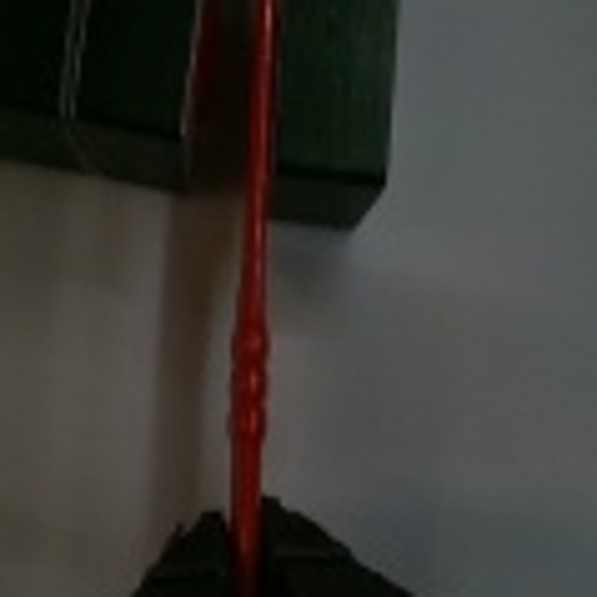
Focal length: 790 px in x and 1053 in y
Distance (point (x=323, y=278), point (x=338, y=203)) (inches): 0.8
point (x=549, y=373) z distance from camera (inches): 6.4
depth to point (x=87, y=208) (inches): 6.2
